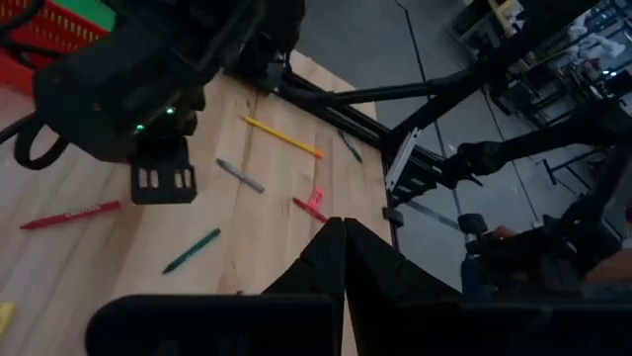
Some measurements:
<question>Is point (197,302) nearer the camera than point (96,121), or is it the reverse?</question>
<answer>point (197,302)</answer>
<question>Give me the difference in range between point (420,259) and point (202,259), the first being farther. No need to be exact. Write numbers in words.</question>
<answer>one thousand seven hundred seven millimetres</answer>
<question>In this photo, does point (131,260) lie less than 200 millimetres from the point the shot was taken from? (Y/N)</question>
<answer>N</answer>
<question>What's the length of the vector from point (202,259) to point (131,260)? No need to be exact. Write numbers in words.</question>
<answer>eighty-one millimetres</answer>
